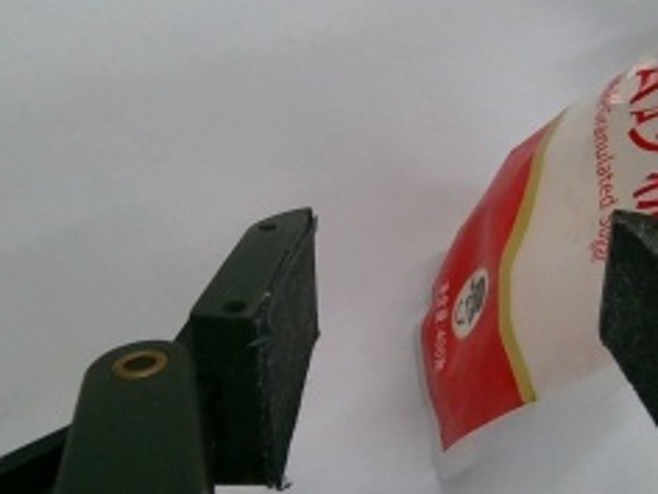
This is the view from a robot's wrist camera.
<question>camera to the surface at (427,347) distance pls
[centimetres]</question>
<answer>19.9 cm</answer>
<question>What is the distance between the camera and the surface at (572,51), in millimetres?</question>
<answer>329 mm</answer>
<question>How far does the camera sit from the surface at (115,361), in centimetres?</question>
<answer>7.5 cm</answer>
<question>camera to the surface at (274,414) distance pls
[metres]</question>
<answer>0.081 m</answer>
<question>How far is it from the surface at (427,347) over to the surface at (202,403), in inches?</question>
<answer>5.4 in</answer>
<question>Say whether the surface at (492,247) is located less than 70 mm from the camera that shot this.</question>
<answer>No</answer>
